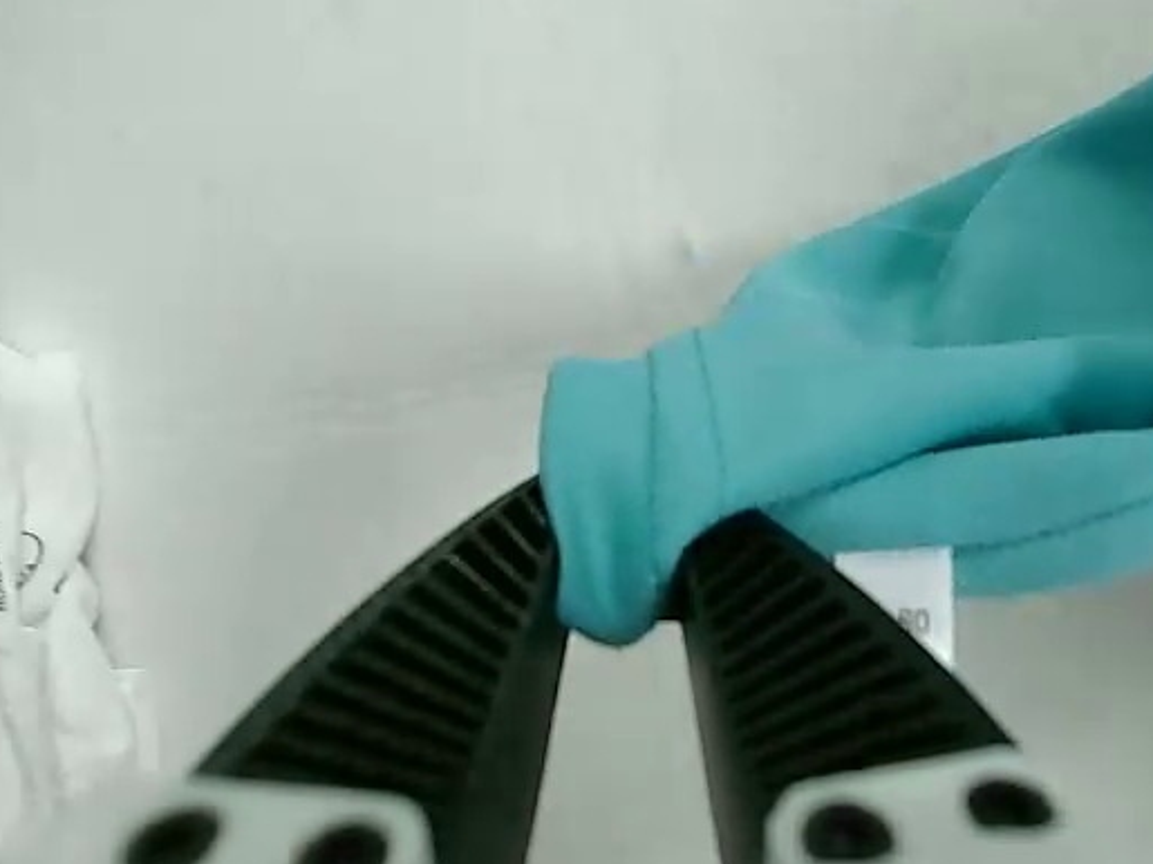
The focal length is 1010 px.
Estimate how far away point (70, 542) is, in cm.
34.0
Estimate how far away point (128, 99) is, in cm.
38.8
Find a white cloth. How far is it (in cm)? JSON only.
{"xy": [52, 715], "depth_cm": 30.3}
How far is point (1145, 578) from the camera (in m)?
0.254
